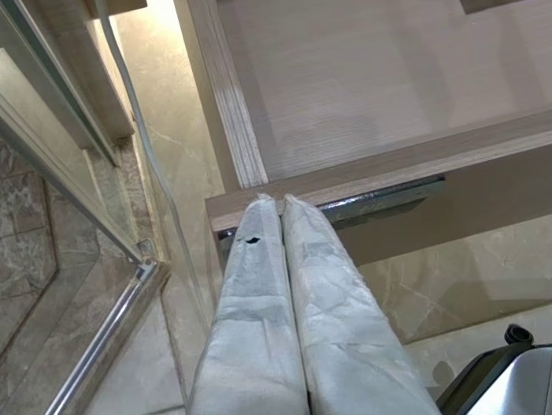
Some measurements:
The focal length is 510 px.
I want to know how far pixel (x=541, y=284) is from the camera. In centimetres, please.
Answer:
roughly 63.6 cm
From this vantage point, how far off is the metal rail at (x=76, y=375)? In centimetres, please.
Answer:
roughly 53.3 cm
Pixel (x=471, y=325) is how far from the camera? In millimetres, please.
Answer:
roughly 616 mm
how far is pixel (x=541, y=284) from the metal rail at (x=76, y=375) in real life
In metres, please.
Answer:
roughly 0.554 m
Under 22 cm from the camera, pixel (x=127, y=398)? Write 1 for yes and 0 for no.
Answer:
0
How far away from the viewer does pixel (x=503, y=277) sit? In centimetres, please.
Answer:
roughly 63.5 cm
